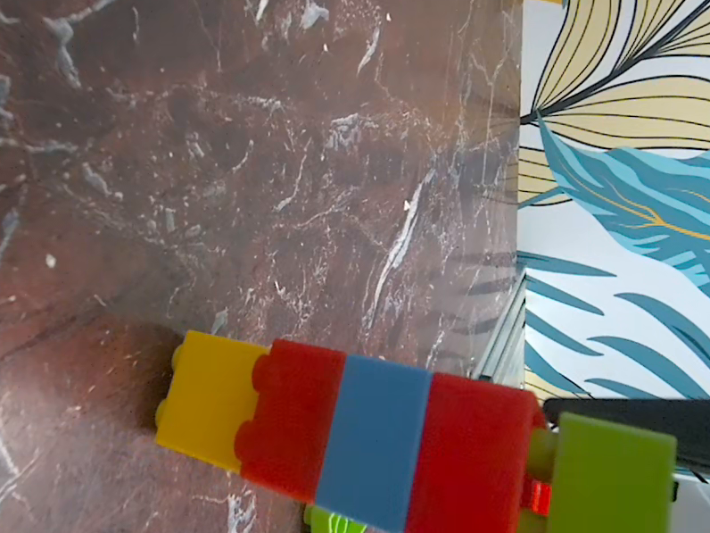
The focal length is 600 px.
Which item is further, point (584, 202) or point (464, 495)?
point (584, 202)

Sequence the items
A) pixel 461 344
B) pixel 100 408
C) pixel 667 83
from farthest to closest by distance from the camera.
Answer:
pixel 667 83, pixel 461 344, pixel 100 408

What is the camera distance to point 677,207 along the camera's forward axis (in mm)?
704

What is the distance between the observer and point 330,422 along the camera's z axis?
5.59 inches

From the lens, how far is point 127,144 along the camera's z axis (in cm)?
15.0

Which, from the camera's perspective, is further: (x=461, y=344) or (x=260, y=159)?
(x=461, y=344)

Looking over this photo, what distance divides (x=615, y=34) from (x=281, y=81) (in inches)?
21.32

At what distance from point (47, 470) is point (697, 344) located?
749 mm

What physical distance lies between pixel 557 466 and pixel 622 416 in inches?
0.81

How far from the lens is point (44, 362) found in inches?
5.18

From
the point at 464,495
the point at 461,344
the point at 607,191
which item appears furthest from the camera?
the point at 607,191

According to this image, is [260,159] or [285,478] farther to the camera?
[260,159]

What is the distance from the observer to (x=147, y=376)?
167 millimetres

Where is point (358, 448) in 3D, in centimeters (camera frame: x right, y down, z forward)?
(-0.1, 3.8, 13.8)

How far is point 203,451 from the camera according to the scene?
15.9 centimetres

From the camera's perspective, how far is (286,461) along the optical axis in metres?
0.14

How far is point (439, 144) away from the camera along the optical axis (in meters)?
0.42

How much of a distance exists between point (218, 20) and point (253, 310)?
9.5 cm

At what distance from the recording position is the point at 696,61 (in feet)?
2.14

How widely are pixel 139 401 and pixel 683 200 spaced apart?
66.5 centimetres

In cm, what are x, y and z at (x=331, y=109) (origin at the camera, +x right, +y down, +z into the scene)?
(-1.2, -6.4, 26.4)

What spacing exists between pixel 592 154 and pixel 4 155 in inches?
26.87

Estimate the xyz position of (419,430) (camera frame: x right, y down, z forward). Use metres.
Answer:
(0.012, 0.032, 0.135)
